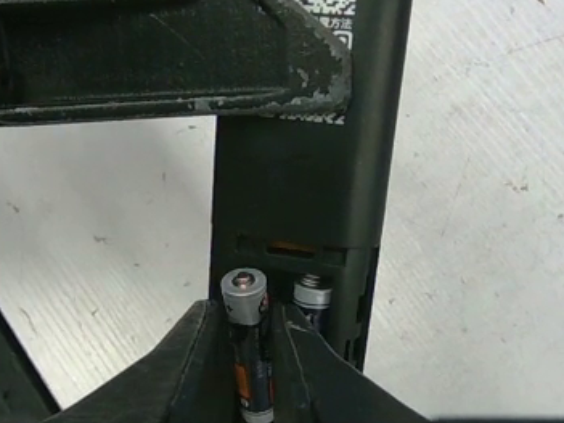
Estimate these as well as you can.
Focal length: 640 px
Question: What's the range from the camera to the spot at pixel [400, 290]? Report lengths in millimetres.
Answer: approximately 333 mm

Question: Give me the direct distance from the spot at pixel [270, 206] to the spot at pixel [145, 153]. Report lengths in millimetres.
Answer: approximately 223 mm

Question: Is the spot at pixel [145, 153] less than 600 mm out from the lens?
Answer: yes

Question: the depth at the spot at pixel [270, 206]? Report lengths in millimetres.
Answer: approximately 144 mm

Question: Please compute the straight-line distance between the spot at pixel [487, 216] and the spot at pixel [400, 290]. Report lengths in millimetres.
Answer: approximately 61 mm

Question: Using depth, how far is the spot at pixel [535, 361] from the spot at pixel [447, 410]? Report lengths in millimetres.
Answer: approximately 52 mm

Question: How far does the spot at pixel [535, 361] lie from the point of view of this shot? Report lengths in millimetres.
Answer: approximately 323 mm

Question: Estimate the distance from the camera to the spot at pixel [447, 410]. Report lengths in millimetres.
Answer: approximately 319 mm

